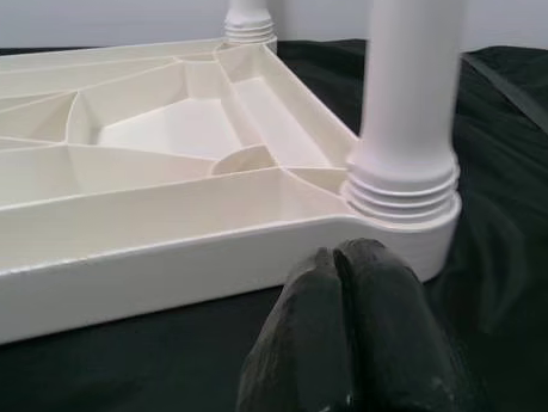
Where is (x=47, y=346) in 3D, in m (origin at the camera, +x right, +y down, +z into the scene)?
(-0.090, 0.056, 0.196)

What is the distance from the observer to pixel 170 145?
13.29 inches

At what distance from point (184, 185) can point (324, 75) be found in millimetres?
308

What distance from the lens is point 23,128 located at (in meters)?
0.34

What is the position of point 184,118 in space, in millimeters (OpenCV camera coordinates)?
(-69, -67, 378)

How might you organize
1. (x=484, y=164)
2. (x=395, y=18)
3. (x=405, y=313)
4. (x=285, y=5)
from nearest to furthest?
(x=405, y=313) → (x=395, y=18) → (x=484, y=164) → (x=285, y=5)

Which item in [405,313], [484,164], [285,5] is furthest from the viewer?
[285,5]

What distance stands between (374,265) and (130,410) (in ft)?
0.43

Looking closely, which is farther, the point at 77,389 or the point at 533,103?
the point at 533,103

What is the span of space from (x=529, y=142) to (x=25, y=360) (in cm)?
35.9

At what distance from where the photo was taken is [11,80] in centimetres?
39.0

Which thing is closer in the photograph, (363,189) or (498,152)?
(363,189)

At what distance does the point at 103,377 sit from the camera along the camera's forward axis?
182 mm

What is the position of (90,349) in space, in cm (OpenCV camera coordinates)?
(-7.3, 5.7, 19.4)

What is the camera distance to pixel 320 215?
0.717 feet

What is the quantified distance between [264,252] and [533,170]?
8.95 inches

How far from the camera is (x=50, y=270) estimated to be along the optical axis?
0.605 feet

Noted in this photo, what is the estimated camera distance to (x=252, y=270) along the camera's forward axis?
0.21 m

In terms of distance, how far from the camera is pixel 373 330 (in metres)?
0.06

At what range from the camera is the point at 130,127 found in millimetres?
366

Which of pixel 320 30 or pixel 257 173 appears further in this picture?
pixel 320 30

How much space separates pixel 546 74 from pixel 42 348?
0.48m

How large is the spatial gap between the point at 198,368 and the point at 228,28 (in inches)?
14.62
